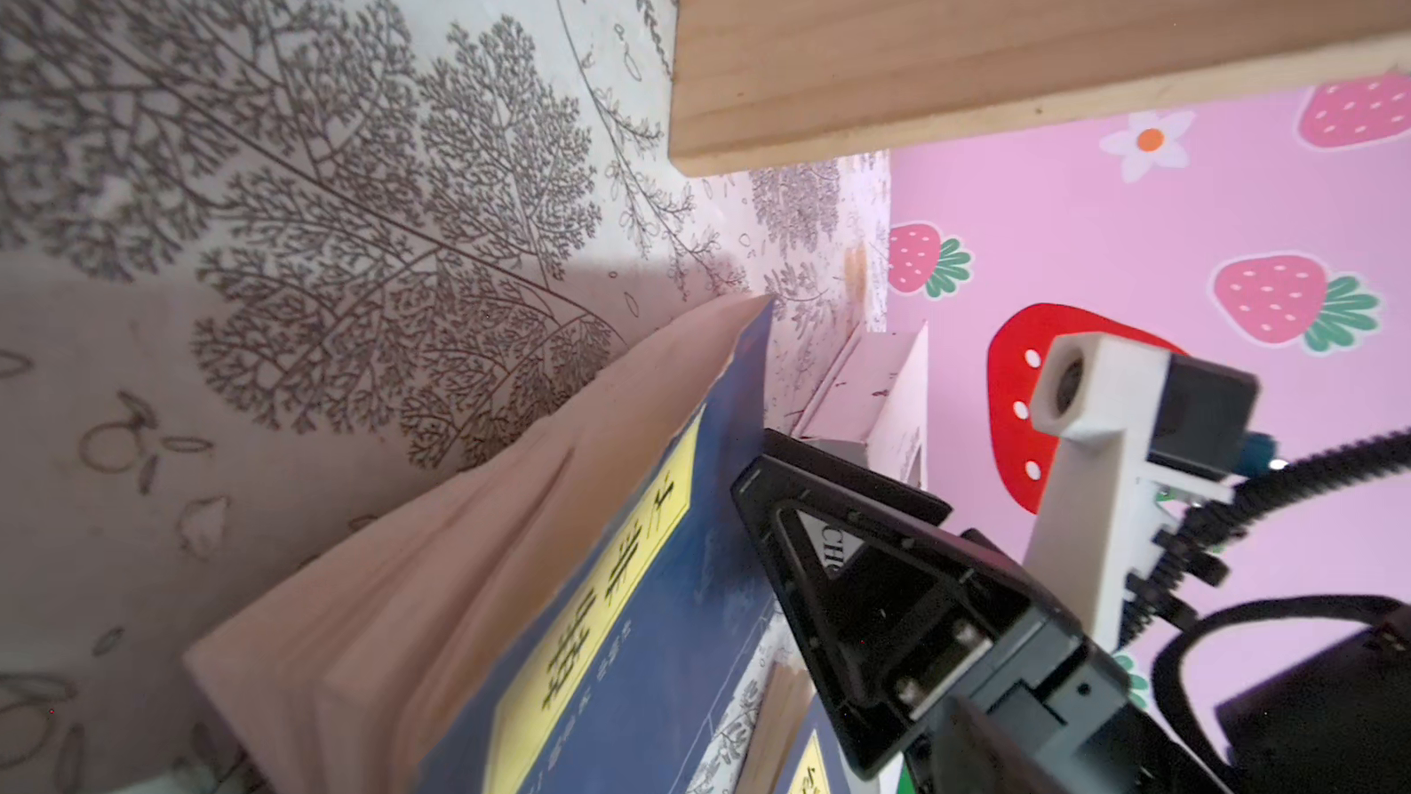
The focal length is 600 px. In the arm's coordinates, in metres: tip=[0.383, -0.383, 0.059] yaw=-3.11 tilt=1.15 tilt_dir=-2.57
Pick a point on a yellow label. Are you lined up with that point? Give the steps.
Yellow label: at (609, 597)
Spot straight below the gripper: (459, 672)
Error right in the picture: about 0.010 m
Error up in the picture: about 0.015 m
Picture right, in the arm's axes = (cos(yaw), sin(yaw)) = (cos(-3.11), sin(-3.11)) = (-1.000, -0.032)
Picture up, in the arm's axes = (-sin(yaw), cos(yaw)) = (0.032, -1.000)
Move = error right * picture right + error up * picture up = 0.010 * (-1.000, -0.032) + 0.015 * (0.032, -1.000) = (-0.010, -0.015) m
Target = tip + move = (0.383, -0.383) + (-0.010, -0.015) = (0.373, -0.398) m
Distance to move = sqrt((-0.010)^2 + (-0.015)^2) = 0.018 m
Lined up (within 0.02 m)? 0.018 < 0.02, so yes
